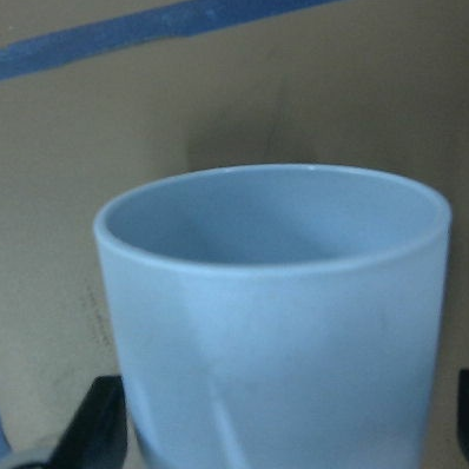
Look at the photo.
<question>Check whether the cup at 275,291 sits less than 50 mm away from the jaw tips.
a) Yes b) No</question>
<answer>b)</answer>
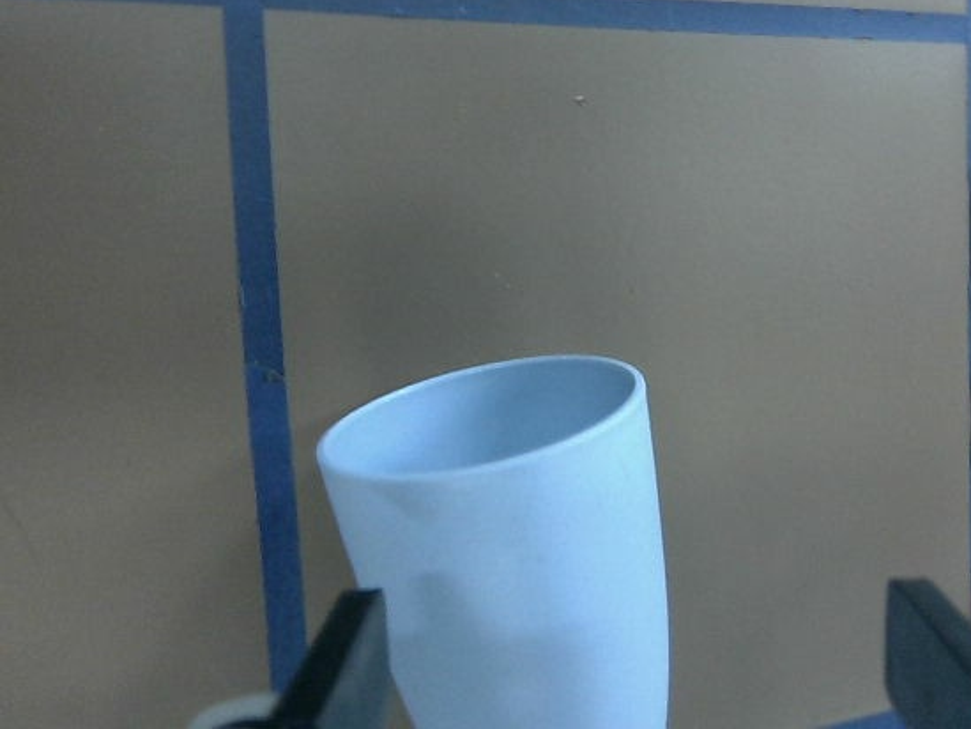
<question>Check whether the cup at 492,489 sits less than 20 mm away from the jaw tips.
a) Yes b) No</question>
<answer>b)</answer>
